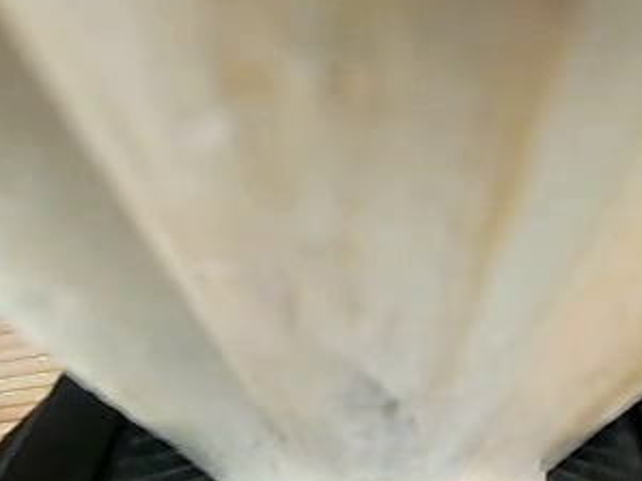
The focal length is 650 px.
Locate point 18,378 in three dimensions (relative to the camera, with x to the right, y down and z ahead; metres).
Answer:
(-0.080, 0.036, 0.179)

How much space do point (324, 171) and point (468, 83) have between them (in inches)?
0.47

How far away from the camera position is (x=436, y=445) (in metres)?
0.066

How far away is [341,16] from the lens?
0.041 m

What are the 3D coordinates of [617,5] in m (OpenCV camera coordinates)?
(0.019, -0.015, 0.040)

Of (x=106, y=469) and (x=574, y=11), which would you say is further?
(x=106, y=469)

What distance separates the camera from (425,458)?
0.221 ft

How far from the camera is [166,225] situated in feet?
0.169

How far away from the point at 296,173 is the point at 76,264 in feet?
0.069

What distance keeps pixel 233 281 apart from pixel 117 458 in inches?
0.87

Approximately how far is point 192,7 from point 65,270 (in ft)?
0.085

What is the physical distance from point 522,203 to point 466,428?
2.7 centimetres

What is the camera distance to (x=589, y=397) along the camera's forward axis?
2.45 inches

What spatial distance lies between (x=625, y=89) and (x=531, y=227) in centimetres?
1.2

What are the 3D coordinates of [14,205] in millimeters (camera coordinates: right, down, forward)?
(-24, -3, 53)

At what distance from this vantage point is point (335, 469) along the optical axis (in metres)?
0.070

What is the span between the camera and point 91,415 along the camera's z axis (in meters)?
0.065

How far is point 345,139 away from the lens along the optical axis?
0.046 meters

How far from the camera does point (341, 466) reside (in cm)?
6.9
